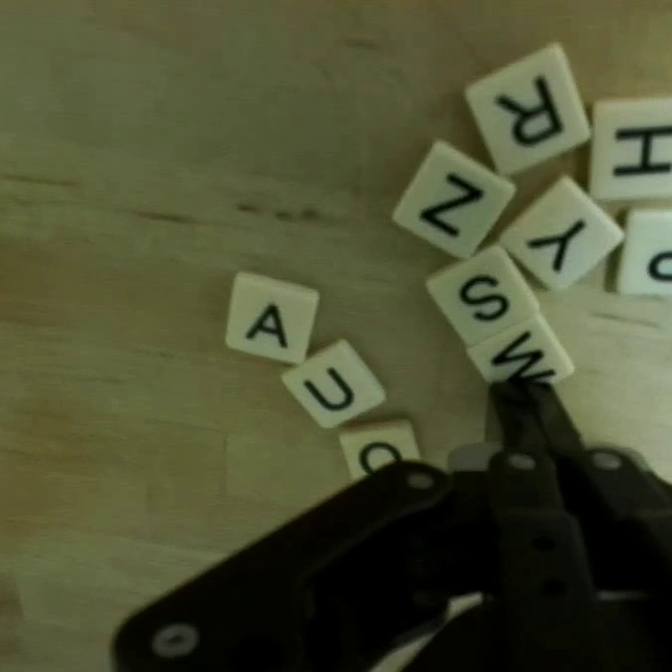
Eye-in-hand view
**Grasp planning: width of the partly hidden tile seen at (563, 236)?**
about 1.9 cm

